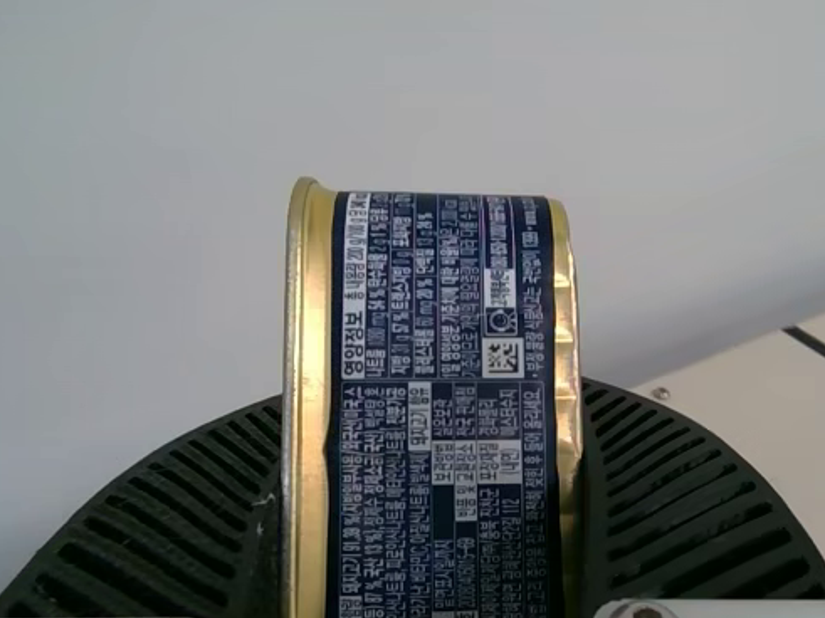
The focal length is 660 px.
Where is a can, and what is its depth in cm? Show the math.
Pixel: (444, 437)
Edge pixels: (285, 444), (580, 446)
Apparent span = √((580 - 285)² + (446 - 444)²) = 295 px
Actual span ≈ 4.6 cm
Distance from the camera = focal length · actual span / apparent span = 660 · 4.6 / 295 = 10.3 cm
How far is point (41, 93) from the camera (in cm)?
31.2
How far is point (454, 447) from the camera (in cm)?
10.3
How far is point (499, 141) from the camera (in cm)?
42.5
